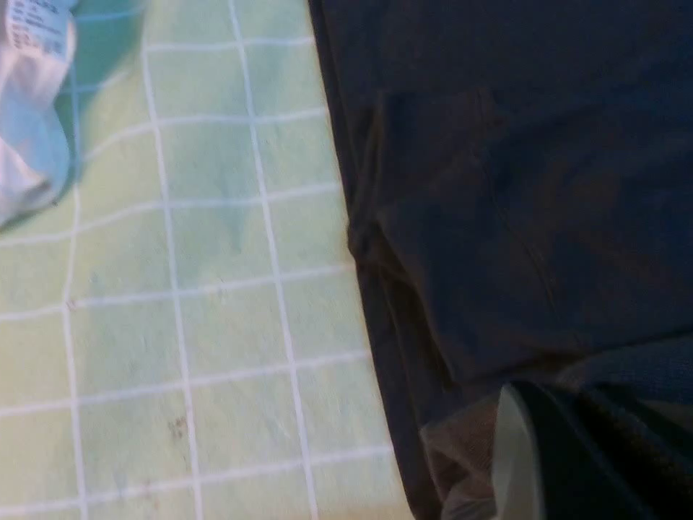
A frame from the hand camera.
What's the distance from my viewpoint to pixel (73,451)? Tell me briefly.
Pixel (73,451) sits about 26.7 cm away.

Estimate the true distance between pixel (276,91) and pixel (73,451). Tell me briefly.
Just about 19.0 cm.

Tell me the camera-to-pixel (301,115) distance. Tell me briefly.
The camera is 32.0 cm from pixel (301,115).

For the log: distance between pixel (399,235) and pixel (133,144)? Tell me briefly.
approx 13.0 cm

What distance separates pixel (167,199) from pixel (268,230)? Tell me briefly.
About 4.8 cm, straight-line.

